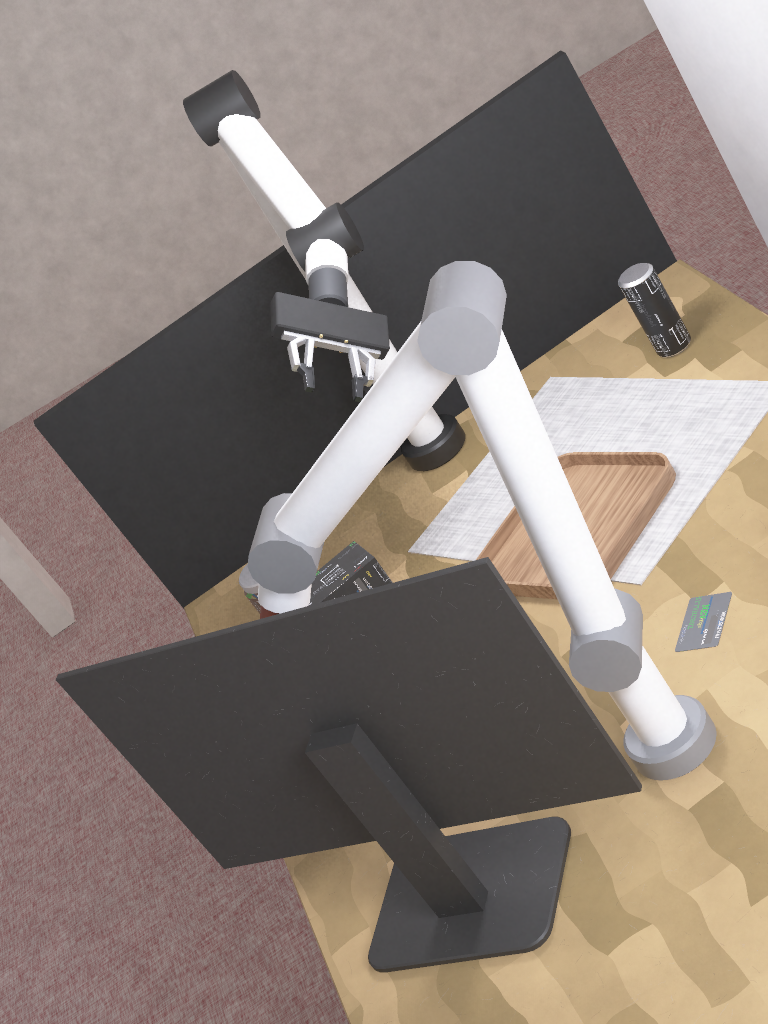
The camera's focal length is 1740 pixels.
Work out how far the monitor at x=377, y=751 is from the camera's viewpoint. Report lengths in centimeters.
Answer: 171
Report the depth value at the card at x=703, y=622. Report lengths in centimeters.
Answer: 198
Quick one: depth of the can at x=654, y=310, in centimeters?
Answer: 240
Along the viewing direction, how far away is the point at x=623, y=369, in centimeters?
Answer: 249
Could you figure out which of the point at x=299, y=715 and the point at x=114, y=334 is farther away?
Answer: point at x=114, y=334
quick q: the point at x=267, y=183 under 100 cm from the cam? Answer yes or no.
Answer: no
